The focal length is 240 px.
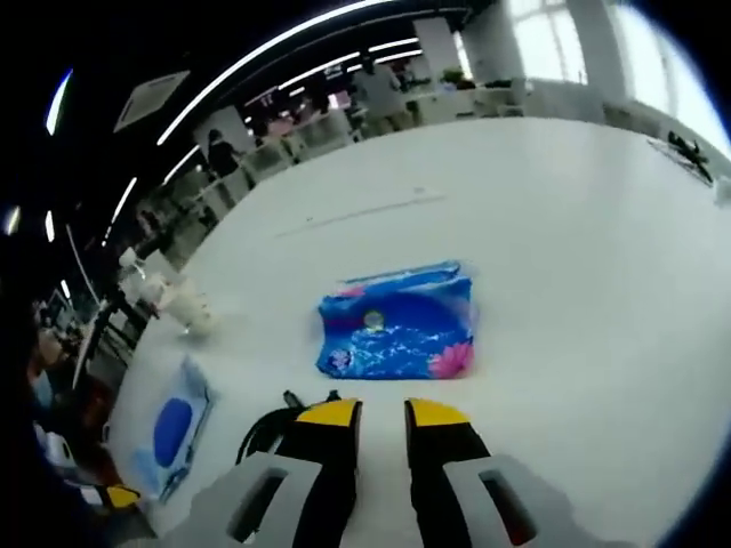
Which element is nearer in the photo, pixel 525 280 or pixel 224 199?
pixel 525 280

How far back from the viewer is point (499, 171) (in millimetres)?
346

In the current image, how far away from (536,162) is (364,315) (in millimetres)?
429

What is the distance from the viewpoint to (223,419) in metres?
0.184

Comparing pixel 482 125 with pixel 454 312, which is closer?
pixel 454 312

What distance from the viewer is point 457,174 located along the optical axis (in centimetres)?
37.8

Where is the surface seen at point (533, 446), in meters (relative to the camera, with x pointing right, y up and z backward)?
(0.101, -0.105, -0.104)

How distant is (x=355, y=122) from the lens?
2266 millimetres

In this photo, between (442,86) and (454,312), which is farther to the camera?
(442,86)

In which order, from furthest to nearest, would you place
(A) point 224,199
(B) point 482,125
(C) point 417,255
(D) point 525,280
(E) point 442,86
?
(A) point 224,199 → (E) point 442,86 → (B) point 482,125 → (C) point 417,255 → (D) point 525,280

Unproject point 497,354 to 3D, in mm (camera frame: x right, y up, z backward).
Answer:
(90, -53, -159)

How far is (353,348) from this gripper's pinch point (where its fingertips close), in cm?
7.2

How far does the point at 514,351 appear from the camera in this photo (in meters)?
0.155

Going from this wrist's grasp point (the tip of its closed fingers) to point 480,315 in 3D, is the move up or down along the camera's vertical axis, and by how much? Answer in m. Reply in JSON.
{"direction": "up", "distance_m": 0.029}

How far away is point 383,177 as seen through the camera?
455mm

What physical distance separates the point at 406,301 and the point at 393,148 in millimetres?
565

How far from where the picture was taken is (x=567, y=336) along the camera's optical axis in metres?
0.144

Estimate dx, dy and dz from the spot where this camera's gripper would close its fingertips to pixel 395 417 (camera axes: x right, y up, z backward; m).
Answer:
(0.002, -0.039, -0.025)

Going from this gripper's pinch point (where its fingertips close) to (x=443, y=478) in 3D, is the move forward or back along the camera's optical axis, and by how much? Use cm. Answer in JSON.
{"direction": "back", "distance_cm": 7.6}

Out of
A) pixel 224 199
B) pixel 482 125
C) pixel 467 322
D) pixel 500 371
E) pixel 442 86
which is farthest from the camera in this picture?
pixel 224 199

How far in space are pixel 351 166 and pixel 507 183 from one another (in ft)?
1.380

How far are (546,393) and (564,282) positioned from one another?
108mm

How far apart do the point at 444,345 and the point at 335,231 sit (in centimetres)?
25.2

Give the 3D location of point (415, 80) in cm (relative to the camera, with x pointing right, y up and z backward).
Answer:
(63.9, 336.3, -290.3)

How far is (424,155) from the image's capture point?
0.490 meters

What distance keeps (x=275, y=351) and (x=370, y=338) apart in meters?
0.109

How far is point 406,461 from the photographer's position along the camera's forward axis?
0.419 feet
